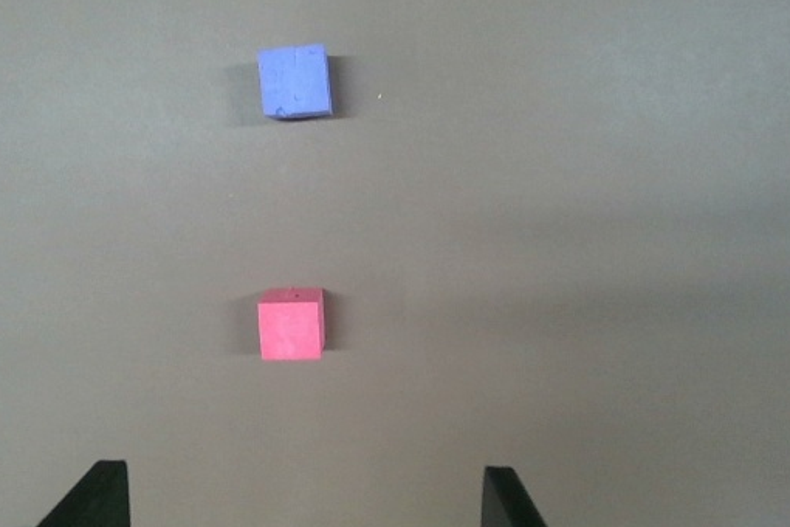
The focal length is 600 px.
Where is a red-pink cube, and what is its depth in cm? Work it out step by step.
Pixel: (288, 312)
Opposite edges: (291, 289), (291, 360)
Size in the image = 360 − 289 = 71 px
Actual size ≈ 7.3 cm
Depth = focal length × actual size / size in the image = 600 × 7.3 / 71 = 61.7 cm
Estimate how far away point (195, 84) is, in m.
0.611
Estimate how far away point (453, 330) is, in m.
0.652
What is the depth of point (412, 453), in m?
0.682
